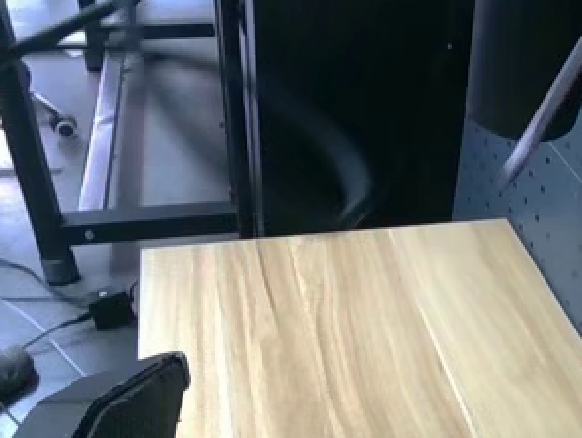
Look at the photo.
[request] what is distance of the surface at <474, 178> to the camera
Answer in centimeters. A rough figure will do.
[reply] 72cm
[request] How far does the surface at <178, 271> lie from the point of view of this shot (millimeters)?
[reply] 593mm
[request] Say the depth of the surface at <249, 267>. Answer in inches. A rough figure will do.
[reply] 23in
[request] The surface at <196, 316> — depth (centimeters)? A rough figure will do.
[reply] 54cm
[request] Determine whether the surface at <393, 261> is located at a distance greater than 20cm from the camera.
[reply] Yes
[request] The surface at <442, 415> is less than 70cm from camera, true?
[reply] Yes
